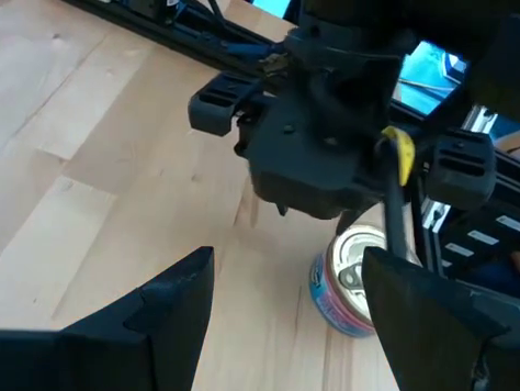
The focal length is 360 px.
How far forward along the gripper's pointing direction does the can sit relative to the gripper's fingertips in centimeters? A rough figure will do. Format: JSON
Answer:
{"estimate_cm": 12}
How far do the fingertips need to slide left or right to match up with the can in centimeters? A rough figure will do. Format: JSON Use signs: + is right.
Answer:
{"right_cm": 5}
